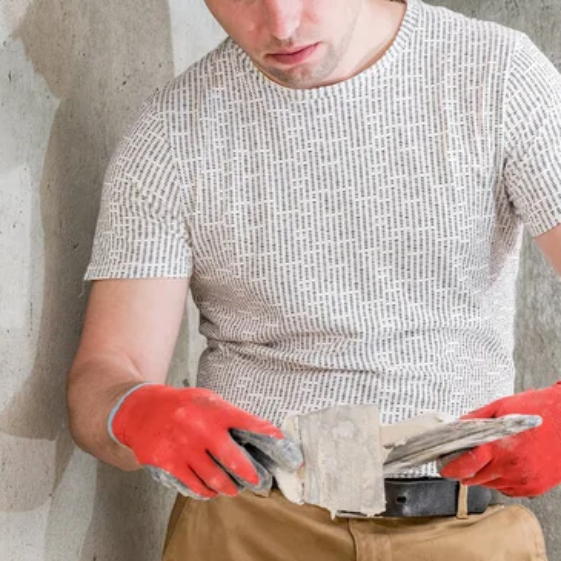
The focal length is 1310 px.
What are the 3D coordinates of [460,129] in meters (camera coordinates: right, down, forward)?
(0.26, -0.22, 1.92)

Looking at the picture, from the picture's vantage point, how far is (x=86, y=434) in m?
1.89

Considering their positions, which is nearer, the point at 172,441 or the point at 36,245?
the point at 172,441

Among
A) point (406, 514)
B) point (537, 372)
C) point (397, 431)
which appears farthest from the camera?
point (537, 372)

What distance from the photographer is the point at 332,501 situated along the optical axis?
1549 mm

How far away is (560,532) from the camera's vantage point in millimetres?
2841

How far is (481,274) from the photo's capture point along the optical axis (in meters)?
1.97

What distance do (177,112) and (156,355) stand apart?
37 centimetres

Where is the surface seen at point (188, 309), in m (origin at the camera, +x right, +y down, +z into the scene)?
(-0.18, 0.06, 2.51)

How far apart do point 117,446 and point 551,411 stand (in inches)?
23.8

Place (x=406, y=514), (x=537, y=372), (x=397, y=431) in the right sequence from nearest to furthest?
(x=397, y=431) < (x=406, y=514) < (x=537, y=372)

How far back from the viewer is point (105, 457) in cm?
191

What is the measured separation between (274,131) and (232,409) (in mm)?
525

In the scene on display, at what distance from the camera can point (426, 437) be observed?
60.1 inches

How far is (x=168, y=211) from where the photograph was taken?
1.97 m

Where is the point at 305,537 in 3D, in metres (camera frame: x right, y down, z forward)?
(0.04, 0.37, 1.91)

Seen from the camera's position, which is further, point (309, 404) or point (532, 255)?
point (532, 255)

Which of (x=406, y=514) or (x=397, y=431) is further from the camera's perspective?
(x=406, y=514)

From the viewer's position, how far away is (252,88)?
2.00m

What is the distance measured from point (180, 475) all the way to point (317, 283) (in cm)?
42

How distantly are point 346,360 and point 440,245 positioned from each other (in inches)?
8.6

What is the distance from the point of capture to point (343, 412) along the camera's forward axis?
60.7 inches

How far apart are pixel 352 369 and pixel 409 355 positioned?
9cm
